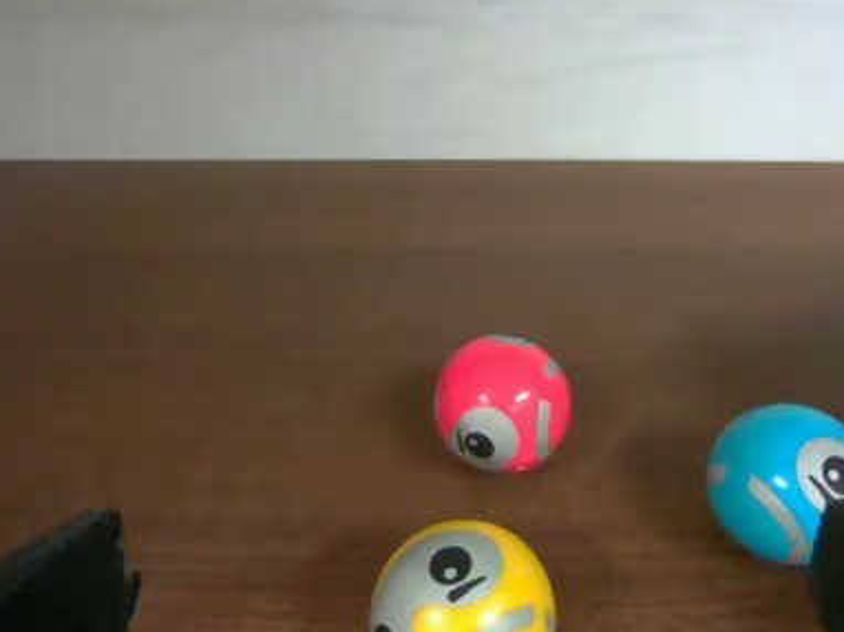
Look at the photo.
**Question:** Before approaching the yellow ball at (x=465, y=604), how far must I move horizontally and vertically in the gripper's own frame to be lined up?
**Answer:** Move 0.4 cm to the left and 9.7 cm down.

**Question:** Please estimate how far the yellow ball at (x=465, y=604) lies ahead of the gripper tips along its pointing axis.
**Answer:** About 7.2 cm along the axis.

